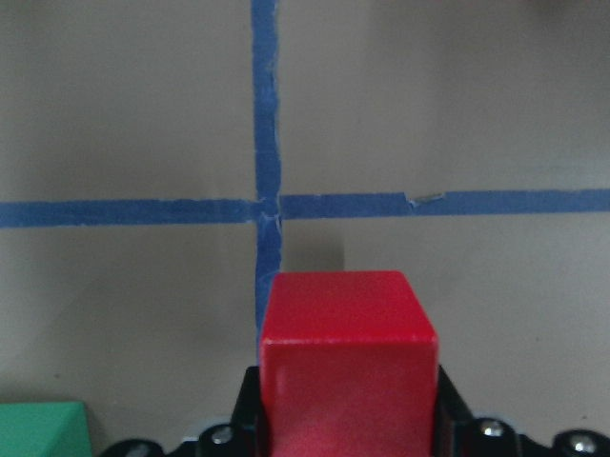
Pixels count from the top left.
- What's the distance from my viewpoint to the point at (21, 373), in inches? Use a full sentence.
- Seen from the camera, the point at (21, 373) lies at a depth of 7.3 inches.
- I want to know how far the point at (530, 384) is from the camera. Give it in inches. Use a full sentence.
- Seen from the camera, the point at (530, 384) lies at a depth of 8.2 inches.
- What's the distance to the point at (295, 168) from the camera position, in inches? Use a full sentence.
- From the lens, the point at (295, 168) is about 6.7 inches away.
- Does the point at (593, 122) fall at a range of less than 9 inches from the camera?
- Yep
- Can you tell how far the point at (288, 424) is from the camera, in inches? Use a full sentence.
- The z-distance from the camera to the point at (288, 424) is 4.9 inches.
